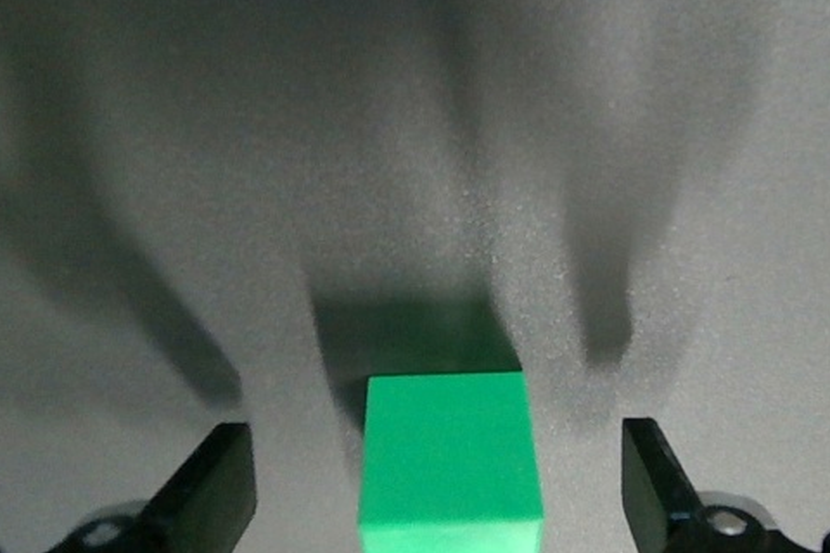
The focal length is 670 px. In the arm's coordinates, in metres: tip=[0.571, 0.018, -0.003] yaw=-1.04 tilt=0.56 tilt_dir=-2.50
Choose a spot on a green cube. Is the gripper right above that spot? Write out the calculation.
Green cube: pixel (452, 500)
Going straight down, the gripper lands at: (440, 468)
Offset right in the image ≈ 0.003 m
Offset up in the image ≈ 0.029 m (as if seen from straight overhead; perspective puts the point's pixel below the landing spot)
Image right, in the arm's axes = (cos(yaw), sin(yaw)) = (cos(-1.04), sin(-1.04)) = (0.506, -0.862)
Image up, in the arm's axes = (-sin(yaw), cos(yaw)) = (0.862, 0.506)
Move = offset right · image right + offset up · image up = 0.003 · (0.506, -0.862) + 0.029 · (0.862, 0.506) = (0.027, 0.012) m
New position = tip + move = (0.571, 0.018) + (0.027, 0.012) = (0.598, 0.030) m
Length of the move = √(0.027² + 0.012²) = 0.030 m
Lined up (within 0.02 m)? 0.030 ≥ 0.02, so no
